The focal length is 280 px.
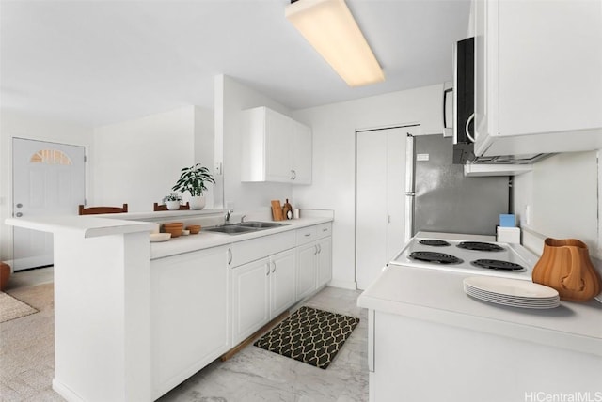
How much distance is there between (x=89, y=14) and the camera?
72.2 inches

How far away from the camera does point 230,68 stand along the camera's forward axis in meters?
2.60

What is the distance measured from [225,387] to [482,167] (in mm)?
2134

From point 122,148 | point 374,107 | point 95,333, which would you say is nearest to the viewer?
point 95,333

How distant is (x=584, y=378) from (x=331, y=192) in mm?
3016

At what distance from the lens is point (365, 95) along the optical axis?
3314mm

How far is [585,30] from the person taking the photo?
26.0 inches

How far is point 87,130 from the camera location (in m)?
4.95

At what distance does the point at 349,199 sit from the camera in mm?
3516

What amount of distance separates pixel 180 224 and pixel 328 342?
1461 millimetres

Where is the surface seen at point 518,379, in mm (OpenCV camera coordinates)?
(582, 479, 738)

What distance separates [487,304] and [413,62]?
91.4 inches

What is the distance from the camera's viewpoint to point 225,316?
1900mm

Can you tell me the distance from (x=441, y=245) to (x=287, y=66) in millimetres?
2017

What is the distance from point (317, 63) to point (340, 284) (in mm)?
2575

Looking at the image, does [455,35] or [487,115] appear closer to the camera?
[487,115]

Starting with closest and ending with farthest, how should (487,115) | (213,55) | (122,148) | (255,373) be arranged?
(487,115) → (255,373) → (213,55) → (122,148)

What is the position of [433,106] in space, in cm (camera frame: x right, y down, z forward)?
(144, -103, 301)

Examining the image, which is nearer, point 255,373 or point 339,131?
point 255,373

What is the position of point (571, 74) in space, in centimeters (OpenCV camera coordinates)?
(66, -31, 67)

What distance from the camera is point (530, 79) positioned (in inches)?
28.0

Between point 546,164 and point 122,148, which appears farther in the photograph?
point 122,148

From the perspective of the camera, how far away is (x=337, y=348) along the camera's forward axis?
6.89 feet
